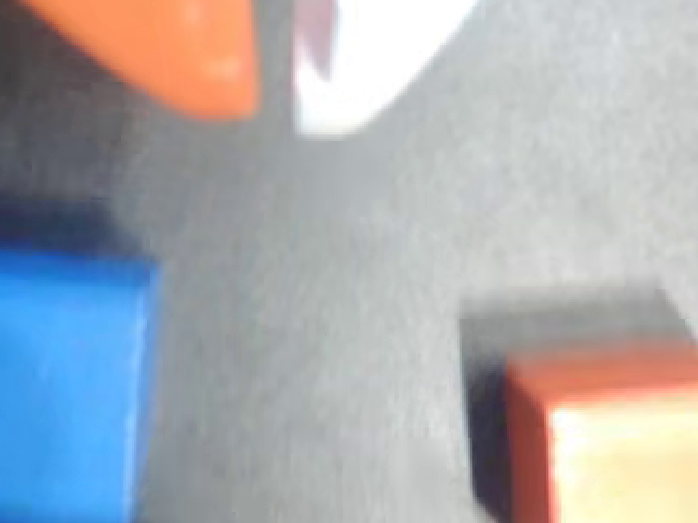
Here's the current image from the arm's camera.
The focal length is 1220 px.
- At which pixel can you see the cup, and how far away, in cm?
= Not visible
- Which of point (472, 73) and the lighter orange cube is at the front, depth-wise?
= lighter orange cube
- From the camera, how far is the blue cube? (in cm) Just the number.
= 13.8
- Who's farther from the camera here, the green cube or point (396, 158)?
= No green cube visible
